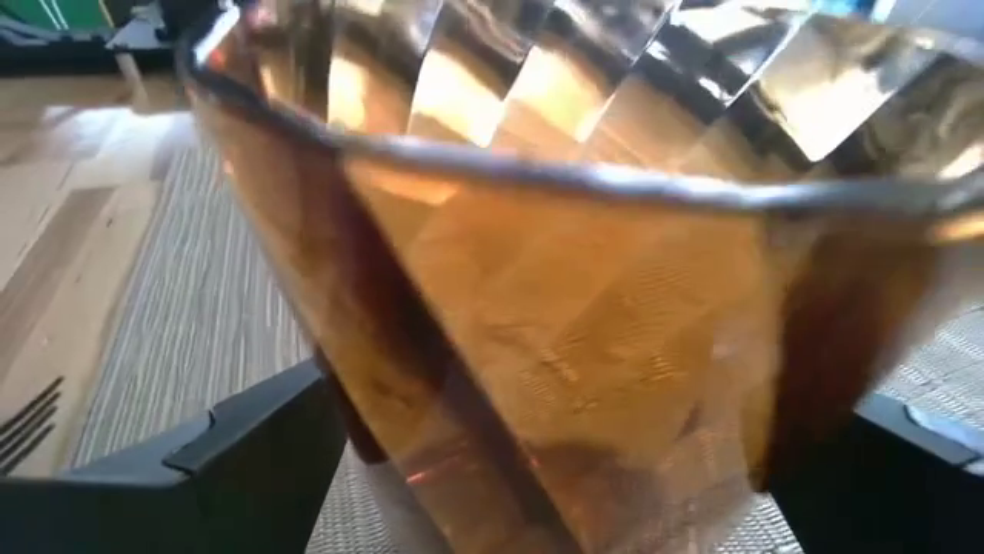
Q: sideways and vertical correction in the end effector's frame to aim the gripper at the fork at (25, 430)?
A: Left by 14.9 cm; down by 3.7 cm.
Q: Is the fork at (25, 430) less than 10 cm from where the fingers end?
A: No.
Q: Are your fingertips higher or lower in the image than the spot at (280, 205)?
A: Lower.
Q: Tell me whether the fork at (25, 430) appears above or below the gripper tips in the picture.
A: Below.
